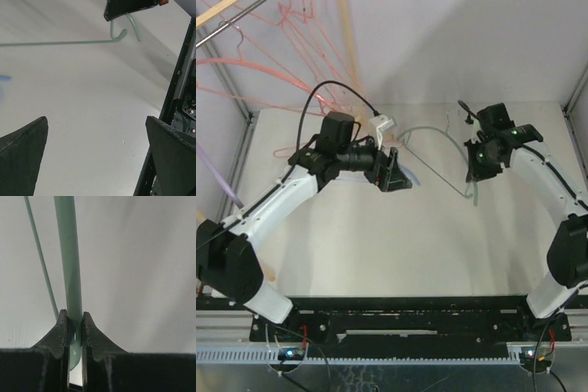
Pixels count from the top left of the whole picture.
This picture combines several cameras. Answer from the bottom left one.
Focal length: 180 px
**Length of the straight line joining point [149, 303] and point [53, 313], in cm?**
16.9cm

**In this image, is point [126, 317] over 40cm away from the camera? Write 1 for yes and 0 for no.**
0

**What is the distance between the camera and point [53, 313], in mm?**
319mm

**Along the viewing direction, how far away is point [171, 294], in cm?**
29.5cm

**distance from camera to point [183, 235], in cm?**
26.0cm

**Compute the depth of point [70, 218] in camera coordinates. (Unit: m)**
0.107m

